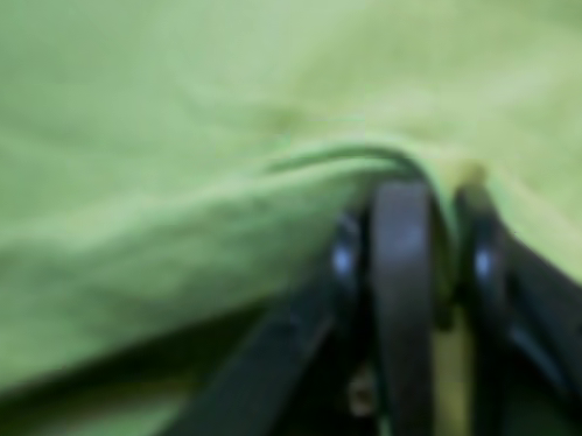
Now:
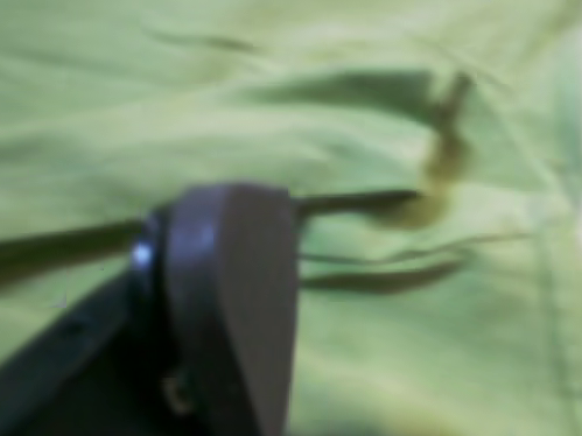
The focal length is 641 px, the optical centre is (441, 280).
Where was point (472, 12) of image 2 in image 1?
out of view
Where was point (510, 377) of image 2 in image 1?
out of view
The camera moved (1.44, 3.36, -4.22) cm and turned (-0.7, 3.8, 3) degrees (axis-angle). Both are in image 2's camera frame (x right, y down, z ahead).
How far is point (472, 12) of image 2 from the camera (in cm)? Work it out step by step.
Match in image 1: out of view, so can't triangulate
Estimated depth ≈ 22.0 cm
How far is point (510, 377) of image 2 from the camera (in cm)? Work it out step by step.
Match in image 1: out of view, so can't triangulate
Estimated depth ≈ 19.5 cm
